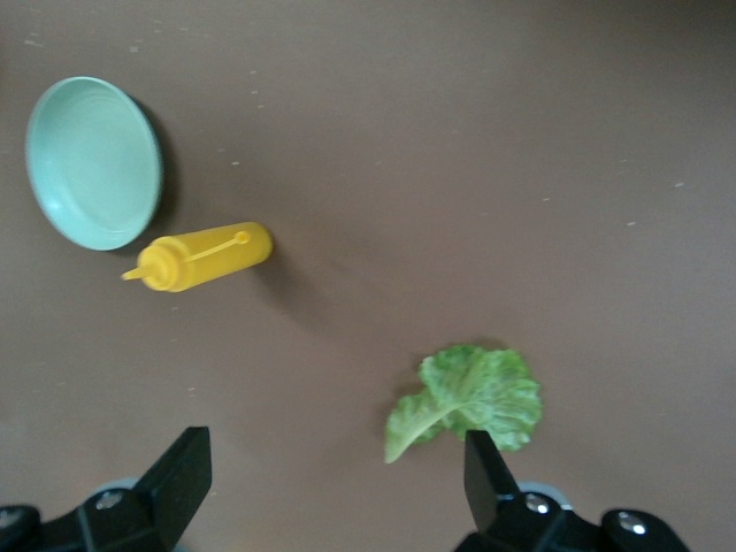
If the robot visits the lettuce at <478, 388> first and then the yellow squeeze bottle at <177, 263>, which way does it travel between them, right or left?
left
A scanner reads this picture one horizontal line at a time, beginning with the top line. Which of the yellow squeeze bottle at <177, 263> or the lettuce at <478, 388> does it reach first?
the yellow squeeze bottle
